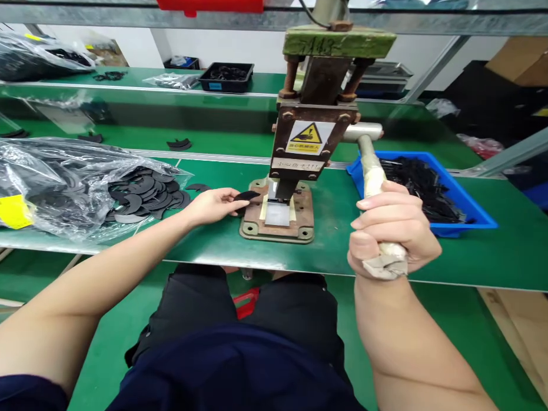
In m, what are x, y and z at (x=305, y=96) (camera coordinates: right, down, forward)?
(0.030, -0.144, 0.188)

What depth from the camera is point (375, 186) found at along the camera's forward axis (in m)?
0.233

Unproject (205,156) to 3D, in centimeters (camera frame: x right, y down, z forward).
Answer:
(-21.2, -20.0, 54.9)

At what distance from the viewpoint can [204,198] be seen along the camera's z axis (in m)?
0.349

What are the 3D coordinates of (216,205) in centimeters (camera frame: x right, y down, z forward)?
(-11.2, 0.0, 35.2)

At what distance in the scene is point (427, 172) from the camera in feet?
1.894

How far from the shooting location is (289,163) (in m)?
0.276

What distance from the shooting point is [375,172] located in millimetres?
243

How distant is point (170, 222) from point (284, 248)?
248mm

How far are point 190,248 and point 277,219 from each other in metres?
0.206

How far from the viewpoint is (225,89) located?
3.179 ft

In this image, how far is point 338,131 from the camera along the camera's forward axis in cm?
22.1

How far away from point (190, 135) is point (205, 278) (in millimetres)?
3013

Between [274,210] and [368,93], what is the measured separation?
1064mm

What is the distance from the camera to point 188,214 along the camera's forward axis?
1.054 feet

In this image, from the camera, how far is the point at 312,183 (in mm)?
574
